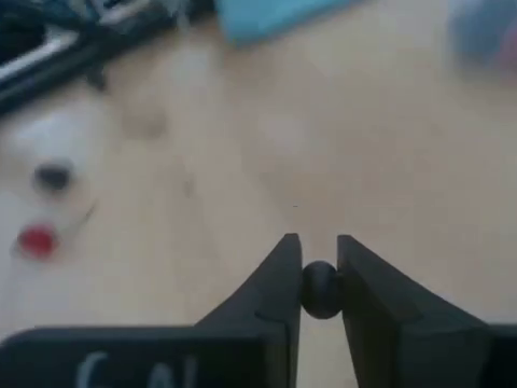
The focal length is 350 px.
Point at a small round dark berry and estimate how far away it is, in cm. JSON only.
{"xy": [319, 291], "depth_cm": 9.4}
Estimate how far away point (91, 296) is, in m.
0.22
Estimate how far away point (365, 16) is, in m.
0.33
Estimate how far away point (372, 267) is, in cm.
7.9
